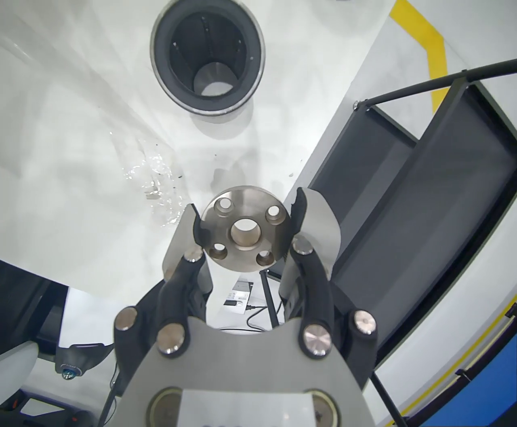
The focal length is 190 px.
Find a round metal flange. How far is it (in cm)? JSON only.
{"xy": [244, 233], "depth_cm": 11.9}
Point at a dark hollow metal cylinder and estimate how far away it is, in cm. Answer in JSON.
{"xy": [207, 56], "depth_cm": 12.7}
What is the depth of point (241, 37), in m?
0.086
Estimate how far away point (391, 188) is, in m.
0.433
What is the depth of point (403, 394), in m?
1.466
